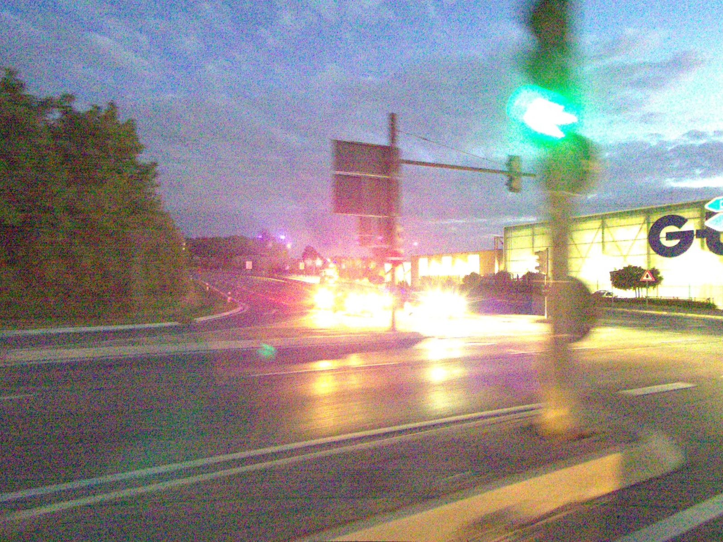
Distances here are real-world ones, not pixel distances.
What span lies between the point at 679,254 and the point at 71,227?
199ft

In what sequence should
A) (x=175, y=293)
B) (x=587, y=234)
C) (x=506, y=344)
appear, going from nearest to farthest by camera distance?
(x=506, y=344)
(x=175, y=293)
(x=587, y=234)

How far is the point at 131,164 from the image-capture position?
29.6 meters

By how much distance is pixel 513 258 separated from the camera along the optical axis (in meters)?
75.0

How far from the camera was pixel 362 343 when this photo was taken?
12.2m

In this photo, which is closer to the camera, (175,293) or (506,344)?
(506,344)

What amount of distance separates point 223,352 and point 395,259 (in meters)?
6.64

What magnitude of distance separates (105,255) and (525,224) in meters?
63.7

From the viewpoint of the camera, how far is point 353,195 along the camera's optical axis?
1465 cm

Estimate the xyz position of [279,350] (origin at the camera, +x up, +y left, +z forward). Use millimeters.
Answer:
(-1821, 1947, 10605)

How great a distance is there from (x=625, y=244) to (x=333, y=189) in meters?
56.8

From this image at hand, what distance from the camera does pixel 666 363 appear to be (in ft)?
29.0

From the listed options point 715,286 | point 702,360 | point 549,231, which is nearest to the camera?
point 549,231

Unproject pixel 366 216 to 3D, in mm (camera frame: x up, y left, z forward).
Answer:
(1741, -159, 14710)

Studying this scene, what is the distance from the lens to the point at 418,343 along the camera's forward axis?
12311 millimetres

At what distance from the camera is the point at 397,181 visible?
1502cm

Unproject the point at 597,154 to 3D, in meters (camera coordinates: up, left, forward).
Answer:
(0.99, -2.10, 3.94)

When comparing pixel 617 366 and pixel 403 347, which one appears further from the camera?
pixel 403 347

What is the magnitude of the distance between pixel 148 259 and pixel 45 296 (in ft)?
27.3

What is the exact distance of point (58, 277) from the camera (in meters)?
20.3

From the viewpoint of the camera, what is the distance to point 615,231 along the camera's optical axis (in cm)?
5971

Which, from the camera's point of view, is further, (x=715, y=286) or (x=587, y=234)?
(x=587, y=234)

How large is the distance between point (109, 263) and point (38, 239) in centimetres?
394
